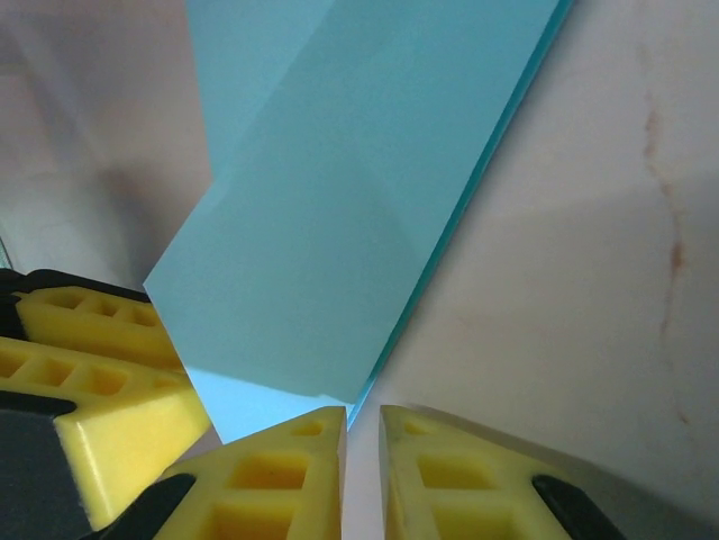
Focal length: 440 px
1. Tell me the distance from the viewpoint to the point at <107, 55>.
Around 139 millimetres.
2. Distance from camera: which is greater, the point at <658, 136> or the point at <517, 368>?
That's the point at <517, 368>.
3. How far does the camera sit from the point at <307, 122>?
Close to 83 millimetres.
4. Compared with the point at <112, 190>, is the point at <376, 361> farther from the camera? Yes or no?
no
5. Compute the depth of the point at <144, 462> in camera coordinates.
Roughly 113 millimetres from the viewpoint.
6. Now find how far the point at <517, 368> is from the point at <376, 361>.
That's roughly 28 millimetres.
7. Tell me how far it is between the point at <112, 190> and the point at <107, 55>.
I get 52 millimetres.
